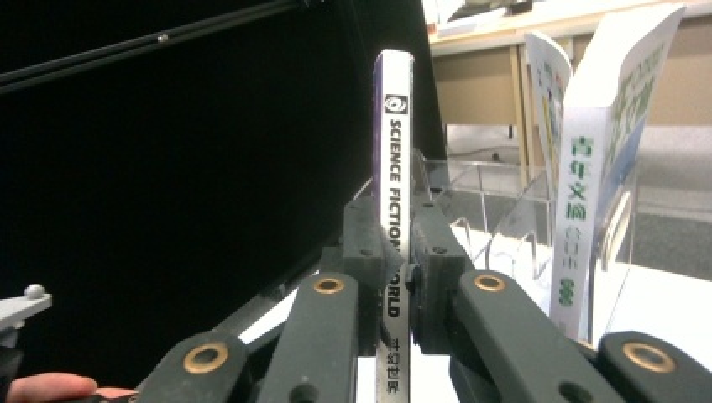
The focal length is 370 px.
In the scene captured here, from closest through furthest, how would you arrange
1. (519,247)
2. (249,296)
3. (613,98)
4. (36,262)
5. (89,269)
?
(613,98)
(519,247)
(36,262)
(89,269)
(249,296)

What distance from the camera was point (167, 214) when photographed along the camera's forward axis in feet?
3.642

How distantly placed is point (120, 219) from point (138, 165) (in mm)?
160

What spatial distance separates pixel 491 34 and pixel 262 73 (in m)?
0.919

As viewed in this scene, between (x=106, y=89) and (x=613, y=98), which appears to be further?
(x=106, y=89)

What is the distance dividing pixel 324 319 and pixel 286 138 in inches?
52.99

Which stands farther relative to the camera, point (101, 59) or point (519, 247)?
point (101, 59)

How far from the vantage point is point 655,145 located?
1.749m

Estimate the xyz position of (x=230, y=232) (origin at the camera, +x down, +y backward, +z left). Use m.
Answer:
(0.106, -1.272, 0.434)

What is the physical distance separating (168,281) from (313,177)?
640 mm

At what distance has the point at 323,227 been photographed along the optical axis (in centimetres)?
156.8

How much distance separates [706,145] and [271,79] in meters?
1.917

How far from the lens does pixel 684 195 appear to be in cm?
140.7

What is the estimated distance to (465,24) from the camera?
1.579 metres

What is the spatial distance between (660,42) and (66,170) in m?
1.155

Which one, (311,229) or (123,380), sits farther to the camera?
(311,229)

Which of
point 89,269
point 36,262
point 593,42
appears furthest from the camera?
point 89,269

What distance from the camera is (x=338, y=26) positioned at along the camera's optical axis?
4.634 ft

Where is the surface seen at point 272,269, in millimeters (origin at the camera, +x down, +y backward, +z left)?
(265, -1433, 324)

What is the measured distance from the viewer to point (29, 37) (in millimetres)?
840

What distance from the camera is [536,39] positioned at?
0.896 feet

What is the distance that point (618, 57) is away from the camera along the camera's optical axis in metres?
0.186

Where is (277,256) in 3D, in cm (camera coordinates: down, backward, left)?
(21.2, -143.8, 30.5)
